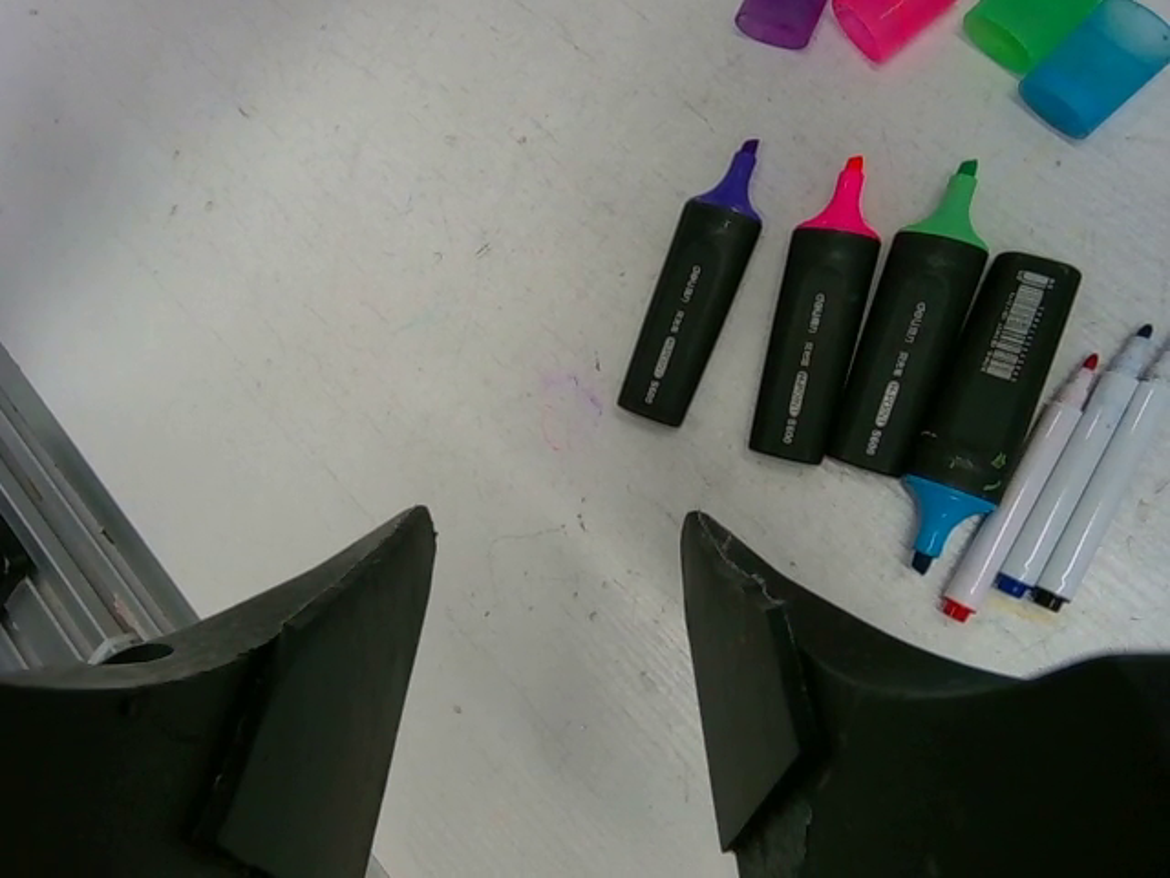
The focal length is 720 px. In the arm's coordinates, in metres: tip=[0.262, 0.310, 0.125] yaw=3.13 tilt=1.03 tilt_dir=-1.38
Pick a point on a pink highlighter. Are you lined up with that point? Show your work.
Pink highlighter: pixel (880, 26)
Spot straight below the gripper: (665, 530)
Offset right in the picture ≈ 0.074 m
Offset up in the picture ≈ 0.160 m
Picture right, in the arm's axes = (cos(yaw), sin(yaw)) = (cos(3.13), sin(3.13)) = (-1.000, 0.012)
Picture up, in the arm's axes = (-sin(yaw), cos(yaw)) = (-0.012, -1.000)
Move = offset right · picture right + offset up · picture up = 0.074 · (-1.000, 0.012) + 0.160 · (-0.012, -1.000) = (-0.076, -0.159) m
Target = tip + move = (0.262, 0.310) + (-0.076, -0.159) = (0.186, 0.151) m
Distance to move = √((-0.076)² + (-0.159)²) = 0.176 m
Lined up (within 0.02 m)? 0.176 ≥ 0.02, so no
